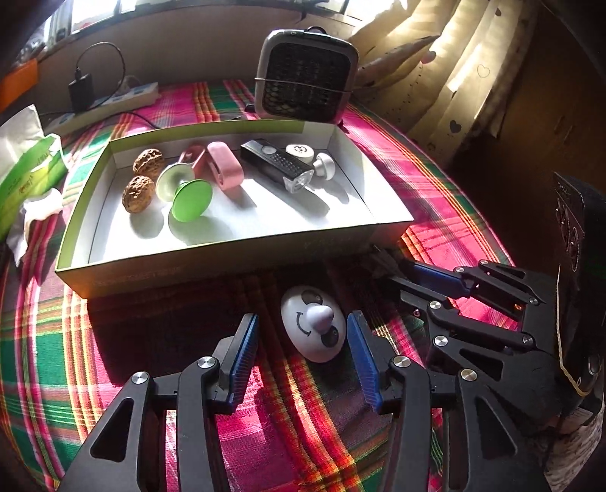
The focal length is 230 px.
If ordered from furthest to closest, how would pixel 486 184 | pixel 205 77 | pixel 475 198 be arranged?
pixel 475 198 → pixel 486 184 → pixel 205 77

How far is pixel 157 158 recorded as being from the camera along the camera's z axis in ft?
0.51

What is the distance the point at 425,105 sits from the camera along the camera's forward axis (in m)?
0.53

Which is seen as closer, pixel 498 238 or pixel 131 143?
pixel 131 143

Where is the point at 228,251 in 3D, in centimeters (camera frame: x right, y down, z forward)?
(-3.9, -0.3, 11.8)

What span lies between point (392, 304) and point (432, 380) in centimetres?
9.2

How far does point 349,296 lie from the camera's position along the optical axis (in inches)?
6.01

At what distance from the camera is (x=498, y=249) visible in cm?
24.2

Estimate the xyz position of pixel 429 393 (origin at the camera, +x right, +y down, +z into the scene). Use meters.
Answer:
(0.041, 0.043, 0.057)

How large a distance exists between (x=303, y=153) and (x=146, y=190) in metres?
0.14

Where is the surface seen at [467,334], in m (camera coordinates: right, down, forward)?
(0.084, 0.039, 0.092)

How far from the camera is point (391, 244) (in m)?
0.18

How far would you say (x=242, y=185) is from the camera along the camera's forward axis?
0.19m

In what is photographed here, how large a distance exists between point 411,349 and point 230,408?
4.95 inches

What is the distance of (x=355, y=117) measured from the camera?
0.36m

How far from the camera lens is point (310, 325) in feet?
0.37

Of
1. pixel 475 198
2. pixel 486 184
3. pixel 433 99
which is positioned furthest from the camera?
pixel 475 198

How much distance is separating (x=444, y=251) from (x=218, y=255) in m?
0.20

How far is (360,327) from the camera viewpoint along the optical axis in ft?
0.33

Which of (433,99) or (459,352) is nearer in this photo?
(459,352)

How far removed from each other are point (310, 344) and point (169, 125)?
0.30 meters

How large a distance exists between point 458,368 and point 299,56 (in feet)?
1.00
